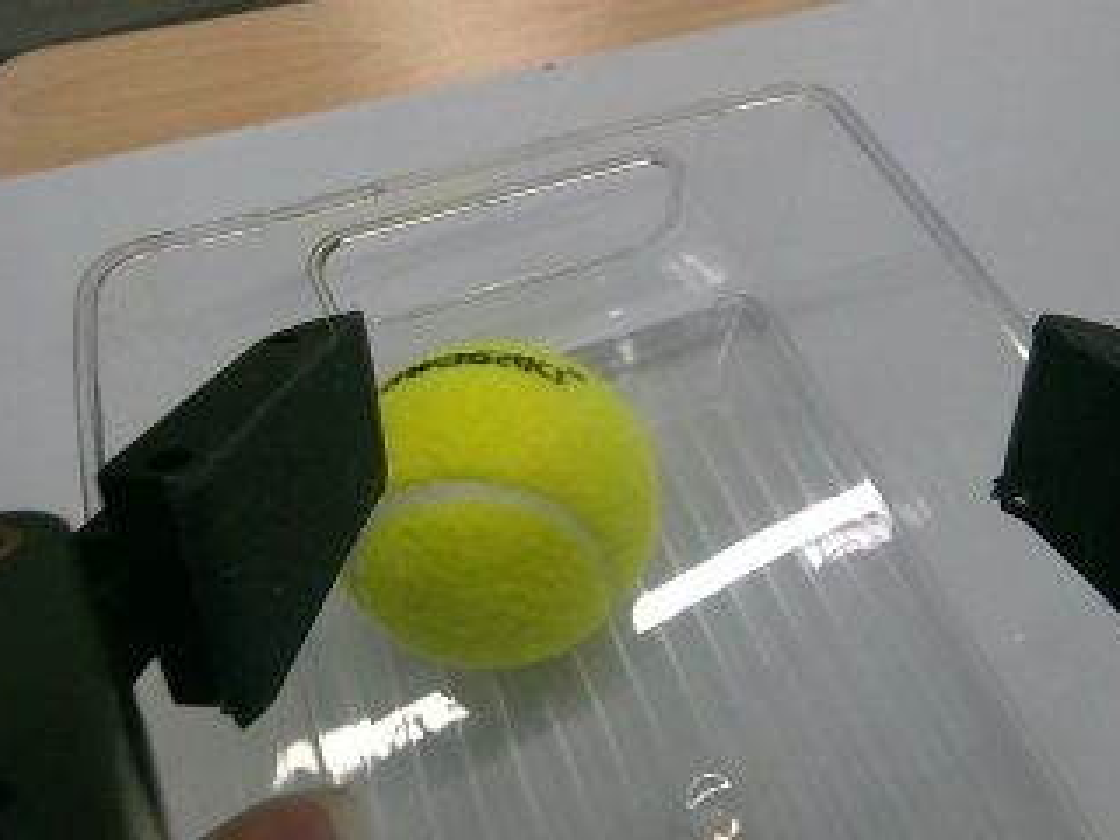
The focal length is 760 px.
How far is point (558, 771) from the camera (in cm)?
16.0
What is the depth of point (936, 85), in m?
0.290
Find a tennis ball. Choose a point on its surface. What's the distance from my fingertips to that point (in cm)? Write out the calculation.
Where the fingertips would meet: at (681, 387), depth ~ 10.8 cm
Tennis ball: at (505, 544), depth ~ 12.9 cm
Forward = object depth - fingertip depth = 12.9 - 10.8 = 2.1 cm
Right of the fingertips ~ -2.9 cm
Down from the fingertips ~ 2.6 cm
Total distance = sqrt(forward**2 + right**2 + down**2) = sqrt(2.1**2 + (-2.9)**2 + 2.6**2) = 4.4 cm
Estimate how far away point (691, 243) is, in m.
0.240
